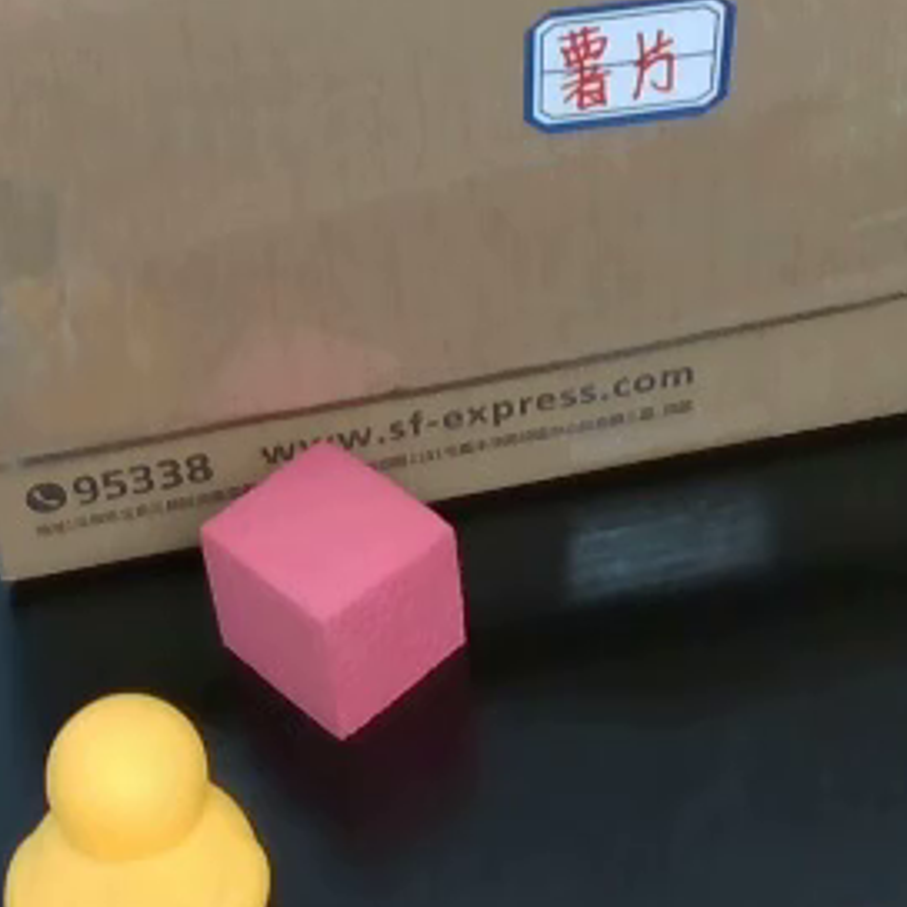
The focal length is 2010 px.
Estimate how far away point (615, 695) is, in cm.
39.0
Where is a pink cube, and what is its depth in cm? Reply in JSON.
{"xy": [328, 565], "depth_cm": 37.8}
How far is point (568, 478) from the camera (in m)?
0.438
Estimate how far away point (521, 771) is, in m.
0.378
